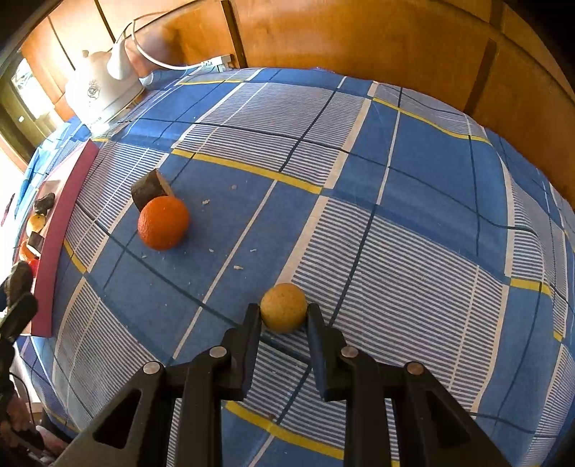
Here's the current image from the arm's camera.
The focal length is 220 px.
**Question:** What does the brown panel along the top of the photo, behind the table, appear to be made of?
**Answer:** It appears to be made of wood.

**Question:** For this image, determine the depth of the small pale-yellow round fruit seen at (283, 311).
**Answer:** 10.9 cm.

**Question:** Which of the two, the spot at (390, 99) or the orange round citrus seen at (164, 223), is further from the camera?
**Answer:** The spot at (390, 99).

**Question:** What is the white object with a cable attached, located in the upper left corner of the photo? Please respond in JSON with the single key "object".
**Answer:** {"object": "electric kettle"}

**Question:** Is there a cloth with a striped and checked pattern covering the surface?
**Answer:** Yes, a patterned cloth covers the surface.

